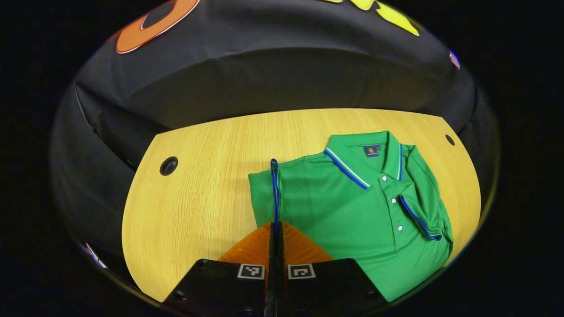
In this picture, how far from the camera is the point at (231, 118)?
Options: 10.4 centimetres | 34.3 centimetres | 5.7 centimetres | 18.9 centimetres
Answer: 34.3 centimetres
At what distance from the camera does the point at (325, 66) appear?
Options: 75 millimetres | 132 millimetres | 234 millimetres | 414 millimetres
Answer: 234 millimetres
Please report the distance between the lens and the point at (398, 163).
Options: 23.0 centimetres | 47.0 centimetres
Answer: 23.0 centimetres
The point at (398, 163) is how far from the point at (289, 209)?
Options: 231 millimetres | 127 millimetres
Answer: 231 millimetres
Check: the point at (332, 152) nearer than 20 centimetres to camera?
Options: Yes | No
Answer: No
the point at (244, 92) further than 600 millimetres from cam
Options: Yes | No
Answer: No
